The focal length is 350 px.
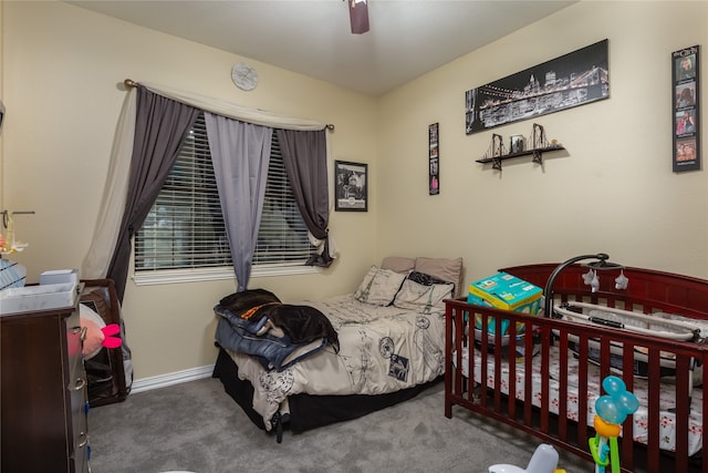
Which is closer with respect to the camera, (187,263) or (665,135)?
(665,135)

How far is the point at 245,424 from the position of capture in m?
2.15

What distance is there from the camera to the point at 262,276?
10.6 feet

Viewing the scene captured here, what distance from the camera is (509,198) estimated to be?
9.04 ft

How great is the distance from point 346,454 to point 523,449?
37.0 inches

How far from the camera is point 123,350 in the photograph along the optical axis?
8.15 feet

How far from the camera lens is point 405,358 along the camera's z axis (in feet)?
7.97

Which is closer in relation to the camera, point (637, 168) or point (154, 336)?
point (637, 168)

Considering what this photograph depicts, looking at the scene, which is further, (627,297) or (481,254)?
(481,254)

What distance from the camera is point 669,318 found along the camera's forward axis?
1.80m

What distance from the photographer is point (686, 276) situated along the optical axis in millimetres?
1904

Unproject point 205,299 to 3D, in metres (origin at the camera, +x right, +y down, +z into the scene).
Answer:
(-1.24, 0.53, 2.95)

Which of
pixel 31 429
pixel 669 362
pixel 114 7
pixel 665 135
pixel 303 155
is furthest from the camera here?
pixel 303 155

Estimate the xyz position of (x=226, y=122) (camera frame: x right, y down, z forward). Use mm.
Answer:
(-1072, -956, 2969)

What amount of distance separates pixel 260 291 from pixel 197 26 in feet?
6.84

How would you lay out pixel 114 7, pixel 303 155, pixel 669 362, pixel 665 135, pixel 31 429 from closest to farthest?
pixel 31 429 → pixel 669 362 → pixel 665 135 → pixel 114 7 → pixel 303 155

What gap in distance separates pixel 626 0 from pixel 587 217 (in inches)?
51.6

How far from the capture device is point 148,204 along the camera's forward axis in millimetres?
2631

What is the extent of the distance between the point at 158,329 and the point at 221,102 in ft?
6.18

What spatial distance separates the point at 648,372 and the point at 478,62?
252 centimetres

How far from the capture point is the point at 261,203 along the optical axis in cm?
312

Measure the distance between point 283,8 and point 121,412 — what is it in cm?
289

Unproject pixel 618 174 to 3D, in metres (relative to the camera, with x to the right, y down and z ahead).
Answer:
(1.63, -0.38, 2.18)
